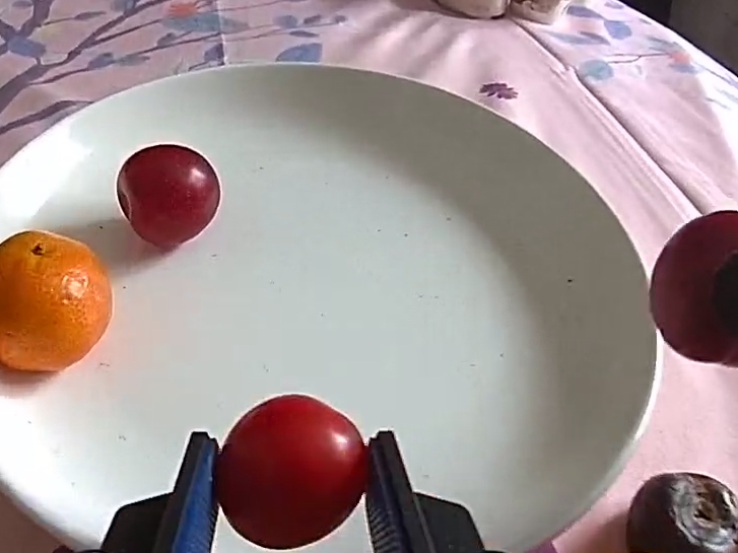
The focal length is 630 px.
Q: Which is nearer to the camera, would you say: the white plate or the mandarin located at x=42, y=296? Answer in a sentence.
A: The mandarin is the nearer one.
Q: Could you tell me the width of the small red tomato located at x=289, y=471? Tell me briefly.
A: Somewhere near 2.8 cm.
